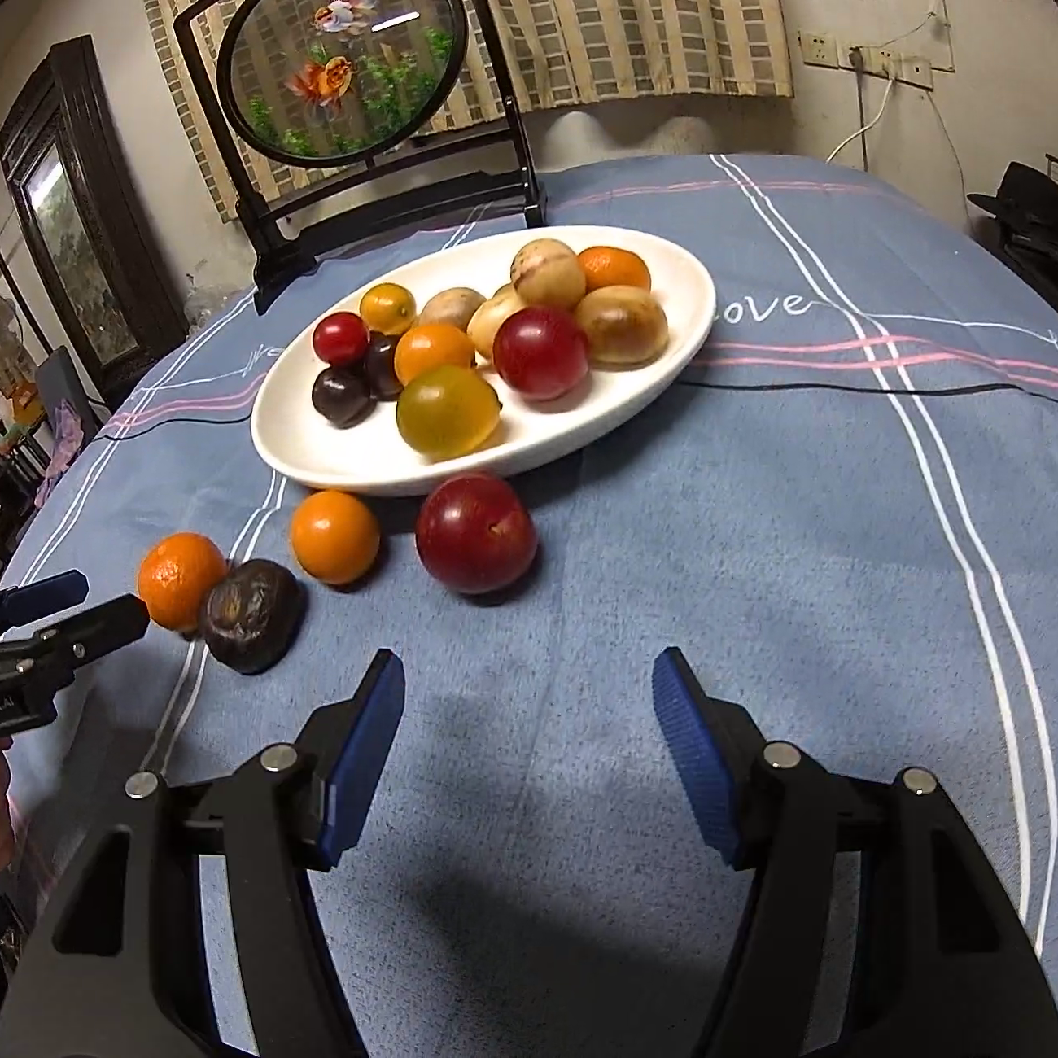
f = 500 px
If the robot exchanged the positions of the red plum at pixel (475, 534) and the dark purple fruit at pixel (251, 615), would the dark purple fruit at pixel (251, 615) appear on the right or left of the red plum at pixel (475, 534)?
Right
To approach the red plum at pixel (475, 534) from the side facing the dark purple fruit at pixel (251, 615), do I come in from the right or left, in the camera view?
Left
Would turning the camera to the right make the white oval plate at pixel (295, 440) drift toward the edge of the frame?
Yes
